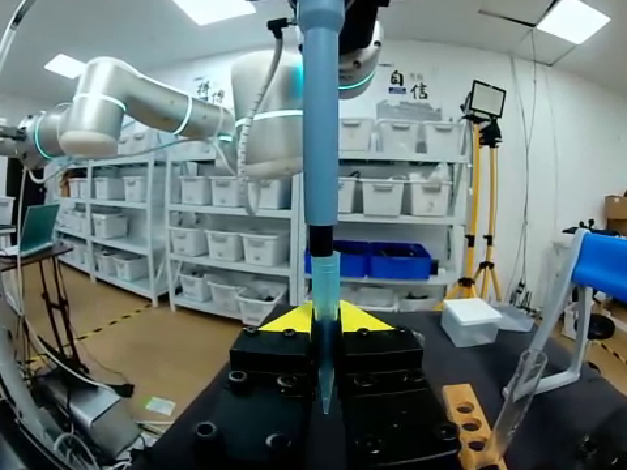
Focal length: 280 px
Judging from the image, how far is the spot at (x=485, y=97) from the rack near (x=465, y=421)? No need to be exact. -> ~178 cm
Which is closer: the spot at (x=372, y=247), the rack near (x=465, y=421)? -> the rack near (x=465, y=421)
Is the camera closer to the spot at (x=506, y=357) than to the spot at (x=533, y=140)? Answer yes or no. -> yes
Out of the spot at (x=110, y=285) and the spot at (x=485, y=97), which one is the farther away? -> the spot at (x=110, y=285)
